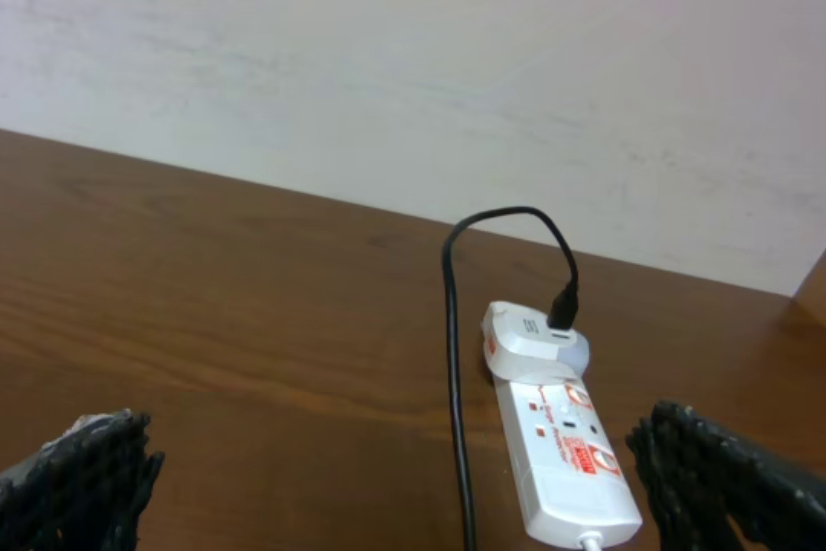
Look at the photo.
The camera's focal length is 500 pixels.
Question: how far ahead along the gripper direction is the white adapter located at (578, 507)
(Unit: centimetres) Format: JSON
Answer: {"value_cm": 11.8}

Question: can u tell if the white adapter is left or right of gripper
Format: JSON
Answer: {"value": "right"}

